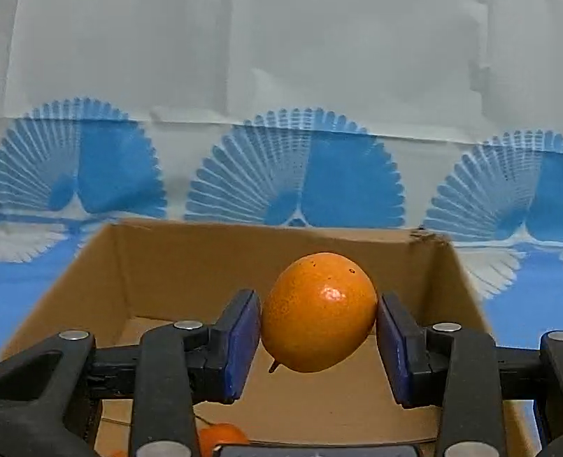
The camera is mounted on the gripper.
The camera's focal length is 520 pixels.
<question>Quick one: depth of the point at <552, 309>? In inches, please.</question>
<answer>20in</answer>
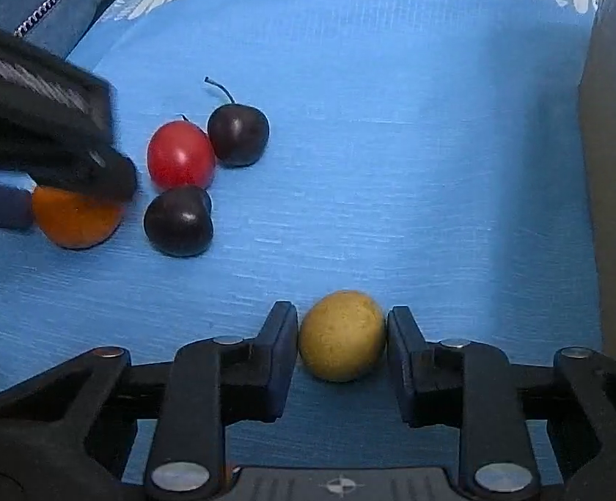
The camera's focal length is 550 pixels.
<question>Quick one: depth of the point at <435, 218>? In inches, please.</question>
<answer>8in</answer>
